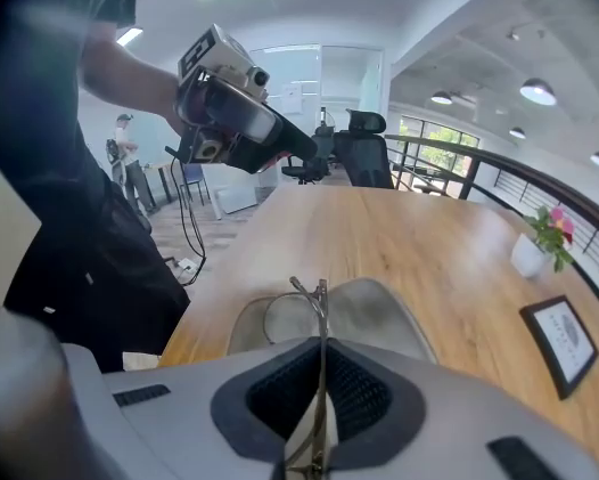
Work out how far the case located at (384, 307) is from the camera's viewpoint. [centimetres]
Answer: Approximately 17.5 cm.
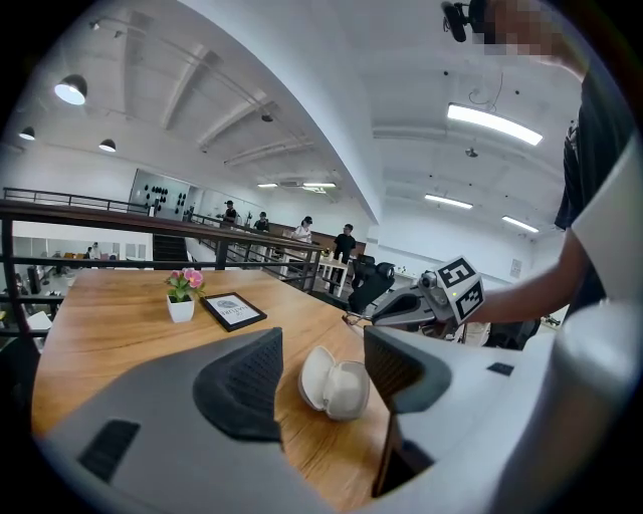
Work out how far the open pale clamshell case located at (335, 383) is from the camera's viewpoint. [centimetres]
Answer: Approximately 26.9 cm.
